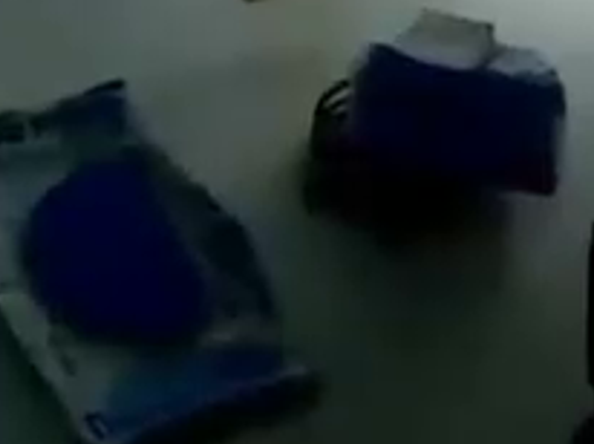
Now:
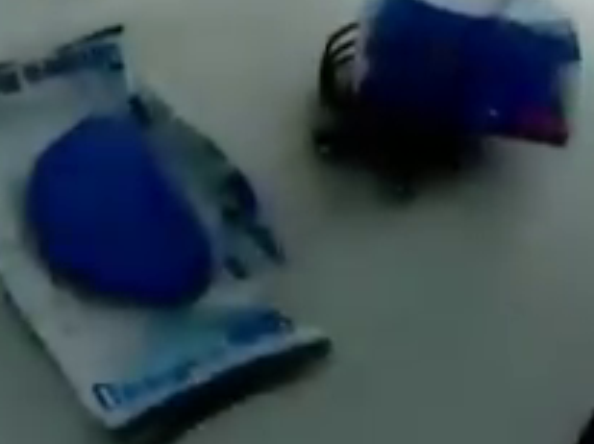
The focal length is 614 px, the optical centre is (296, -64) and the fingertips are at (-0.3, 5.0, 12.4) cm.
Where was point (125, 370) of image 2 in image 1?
[119, 403]
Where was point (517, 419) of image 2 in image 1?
out of view
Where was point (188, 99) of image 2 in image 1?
[186, 150]
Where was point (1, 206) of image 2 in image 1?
[3, 247]
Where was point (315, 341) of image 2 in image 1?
[302, 377]
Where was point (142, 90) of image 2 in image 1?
[142, 141]
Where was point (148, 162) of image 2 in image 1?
[147, 208]
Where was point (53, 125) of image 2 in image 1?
[55, 173]
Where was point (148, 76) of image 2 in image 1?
[148, 127]
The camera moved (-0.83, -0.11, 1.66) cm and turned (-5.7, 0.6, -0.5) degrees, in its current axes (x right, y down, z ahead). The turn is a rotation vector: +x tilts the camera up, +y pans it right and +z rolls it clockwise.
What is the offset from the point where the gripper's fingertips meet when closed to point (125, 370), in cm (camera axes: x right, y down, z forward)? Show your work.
In image 1: (119, 403)
Lens distortion: too large to triangulate
Estimated depth ≈ 19.1 cm
Right of the camera ≈ -6.8 cm
Down from the camera ≈ 17.2 cm
Offset = (right, down, depth) - fingertips = (-6.8, 17.2, 19.1) - (-0.3, 5.0, 12.4) = (-6.5, 12.2, 6.7) cm
Would the fingertips close on that exact spot? no
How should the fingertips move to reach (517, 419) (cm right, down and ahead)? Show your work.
In image 1: out of view, so can't triangulate
Estimated depth ≈ 19.4 cm
Right of the camera ≈ 9.7 cm
Down from the camera ≈ 21.3 cm
Offset = (right, down, depth) - fingertips = (9.7, 21.3, 19.4) - (-0.3, 5.0, 12.4) = (10.0, 16.3, 7.0) cm
Would the fingertips close on that exact spot? no
